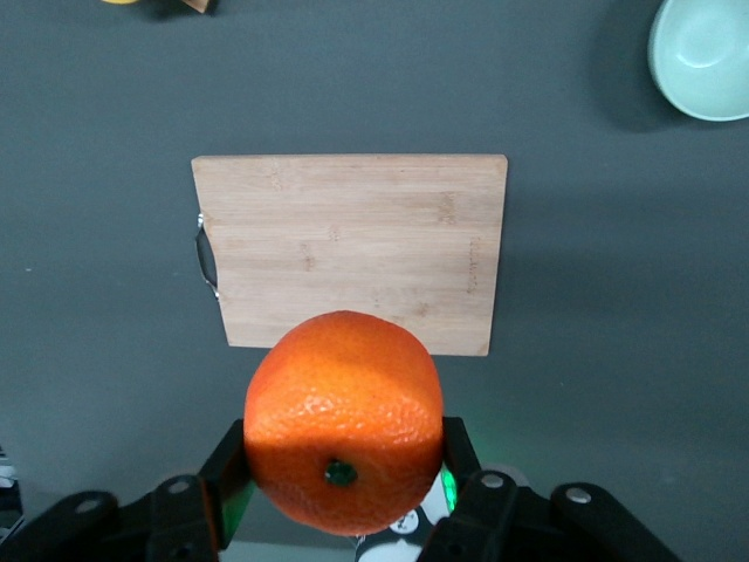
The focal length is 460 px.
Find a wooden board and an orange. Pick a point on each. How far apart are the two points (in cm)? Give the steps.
Wooden board: at (389, 237), depth ≈ 49.7 cm
Orange: at (344, 403), depth ≈ 12.8 cm
Offset across the image ≈ 8.9 cm
Depth offset = 49.7 - 12.8 = 36.9 cm
Total distance = sqrt(offset across the image^2 + depth offset^2) = sqrt(8.9^2 + 36.9^2) = 38.0 cm
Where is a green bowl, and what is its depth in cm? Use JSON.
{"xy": [698, 49], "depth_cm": 39.6}
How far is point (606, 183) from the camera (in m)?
0.46
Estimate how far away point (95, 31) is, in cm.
44.5
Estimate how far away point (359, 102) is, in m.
0.45
